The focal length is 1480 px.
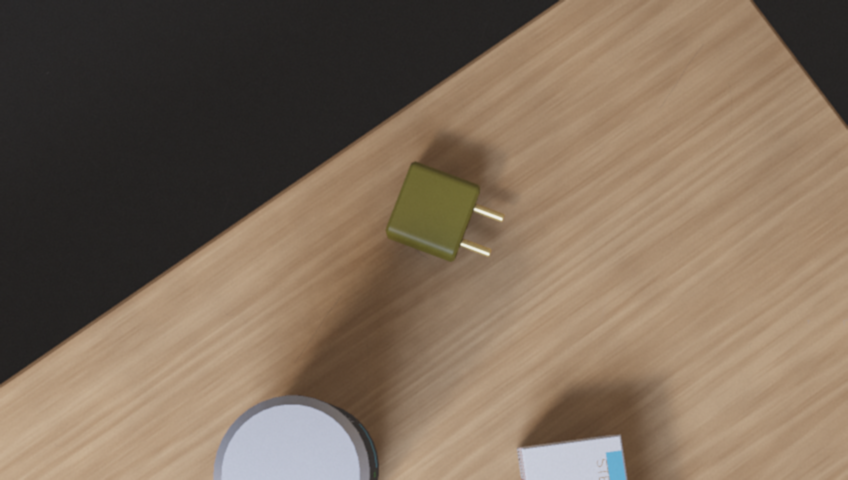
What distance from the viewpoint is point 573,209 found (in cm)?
75.7

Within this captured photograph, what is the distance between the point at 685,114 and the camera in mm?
764

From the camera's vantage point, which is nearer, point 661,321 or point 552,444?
point 552,444

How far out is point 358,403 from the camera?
744mm

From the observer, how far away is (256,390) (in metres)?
0.746

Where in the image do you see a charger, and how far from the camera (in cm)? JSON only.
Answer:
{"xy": [436, 213], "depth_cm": 73.2}

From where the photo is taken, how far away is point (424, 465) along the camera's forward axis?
740 millimetres

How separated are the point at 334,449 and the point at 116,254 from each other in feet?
3.463

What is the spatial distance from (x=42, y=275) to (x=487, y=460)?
0.997 m

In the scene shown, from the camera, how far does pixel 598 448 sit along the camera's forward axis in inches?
27.63

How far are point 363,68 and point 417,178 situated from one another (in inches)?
36.96

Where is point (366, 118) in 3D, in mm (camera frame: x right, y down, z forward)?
(-64, -136, 1649)

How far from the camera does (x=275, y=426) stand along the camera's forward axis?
622 millimetres

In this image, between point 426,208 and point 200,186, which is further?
point 200,186

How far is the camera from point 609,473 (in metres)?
0.700

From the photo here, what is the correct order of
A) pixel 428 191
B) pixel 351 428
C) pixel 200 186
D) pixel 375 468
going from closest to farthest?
pixel 351 428 < pixel 375 468 < pixel 428 191 < pixel 200 186

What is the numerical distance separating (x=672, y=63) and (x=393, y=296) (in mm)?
189

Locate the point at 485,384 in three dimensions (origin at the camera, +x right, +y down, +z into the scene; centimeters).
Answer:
(3.1, 7.3, 74.5)
